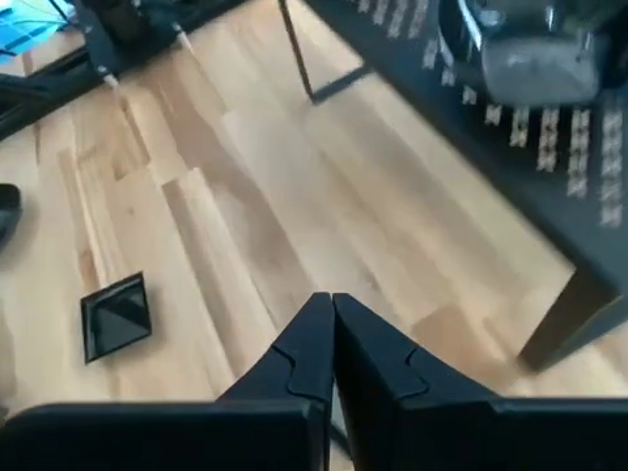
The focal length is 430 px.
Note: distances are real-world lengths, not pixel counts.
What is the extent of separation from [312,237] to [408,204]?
85 mm

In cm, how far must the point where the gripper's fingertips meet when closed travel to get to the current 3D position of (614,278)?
10.6

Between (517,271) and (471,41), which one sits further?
(517,271)

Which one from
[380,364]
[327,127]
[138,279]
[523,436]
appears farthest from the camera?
[327,127]

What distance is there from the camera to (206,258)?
0.375m

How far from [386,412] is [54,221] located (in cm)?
47.7

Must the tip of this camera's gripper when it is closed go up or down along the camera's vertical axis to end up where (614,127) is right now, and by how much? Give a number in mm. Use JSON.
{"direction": "up", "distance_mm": 62}

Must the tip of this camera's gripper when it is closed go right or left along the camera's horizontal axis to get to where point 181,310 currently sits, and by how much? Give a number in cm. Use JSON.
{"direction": "left", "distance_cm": 11.9}

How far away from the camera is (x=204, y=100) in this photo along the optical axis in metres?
0.476

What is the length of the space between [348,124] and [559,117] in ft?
0.801

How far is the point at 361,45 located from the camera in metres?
0.233

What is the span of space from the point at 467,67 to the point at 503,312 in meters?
0.175

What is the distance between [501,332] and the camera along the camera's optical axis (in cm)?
29.3

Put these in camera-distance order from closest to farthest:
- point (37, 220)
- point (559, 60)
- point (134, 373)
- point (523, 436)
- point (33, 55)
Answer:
point (523, 436) → point (559, 60) → point (134, 373) → point (37, 220) → point (33, 55)

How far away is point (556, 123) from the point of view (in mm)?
183

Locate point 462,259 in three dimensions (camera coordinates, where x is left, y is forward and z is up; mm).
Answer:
(-111, 323, -18)

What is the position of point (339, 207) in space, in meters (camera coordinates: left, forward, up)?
(-0.022, 0.369, 0.024)

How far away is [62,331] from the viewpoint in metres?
0.371

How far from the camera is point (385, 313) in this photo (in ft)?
1.039

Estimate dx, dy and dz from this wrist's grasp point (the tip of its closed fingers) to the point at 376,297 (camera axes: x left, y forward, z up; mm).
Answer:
(-41, 214, -28)

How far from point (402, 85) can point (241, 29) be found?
38.3cm

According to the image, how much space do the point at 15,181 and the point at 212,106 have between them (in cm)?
25.6

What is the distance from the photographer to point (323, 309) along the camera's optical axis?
9.2 cm

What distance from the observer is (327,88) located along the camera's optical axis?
1.446 ft

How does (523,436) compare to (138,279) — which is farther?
(138,279)

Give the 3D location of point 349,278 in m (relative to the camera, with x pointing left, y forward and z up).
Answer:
(-0.028, 0.336, -0.033)
